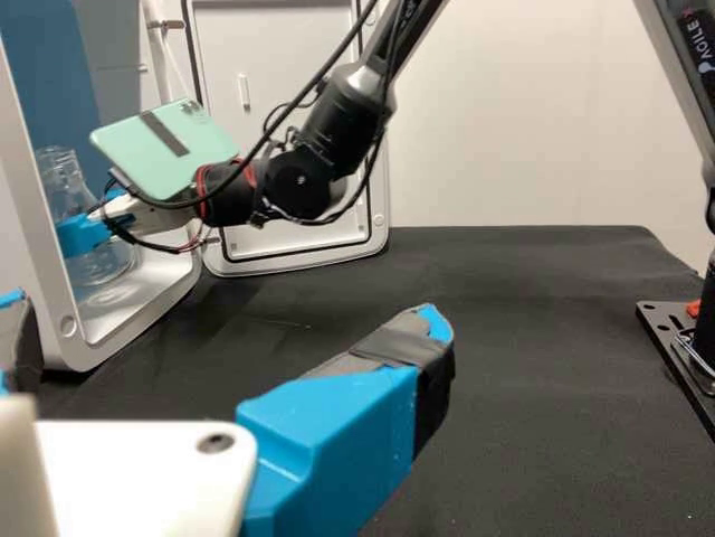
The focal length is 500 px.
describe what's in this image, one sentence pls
A black robot arm with a mint green phone-like device mounted near its gripper reaches into an open white cabinet on a black-covered table, with blue gripper fingers in the foreground.
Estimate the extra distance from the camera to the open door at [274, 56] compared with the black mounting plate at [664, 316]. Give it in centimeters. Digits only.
12.4
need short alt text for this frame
Robot arm reaching into an open white cabinet
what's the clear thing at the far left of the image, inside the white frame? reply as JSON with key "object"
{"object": "glass flask"}
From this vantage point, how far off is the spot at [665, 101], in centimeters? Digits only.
71.7
